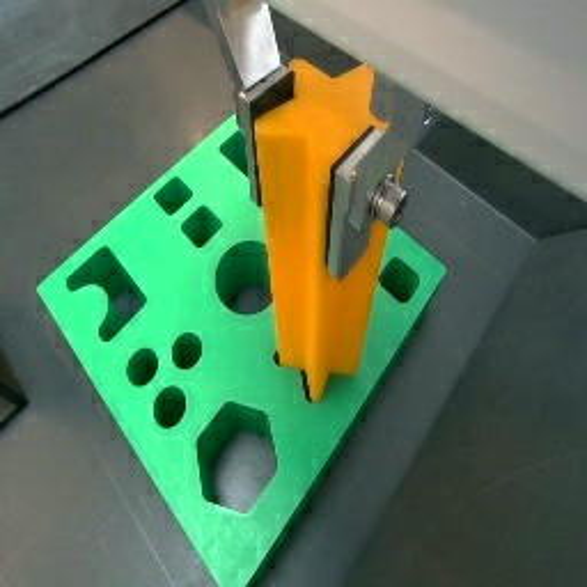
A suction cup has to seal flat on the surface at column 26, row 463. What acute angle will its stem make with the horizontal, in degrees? 90
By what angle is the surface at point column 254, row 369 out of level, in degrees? 1
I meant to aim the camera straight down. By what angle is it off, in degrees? 32
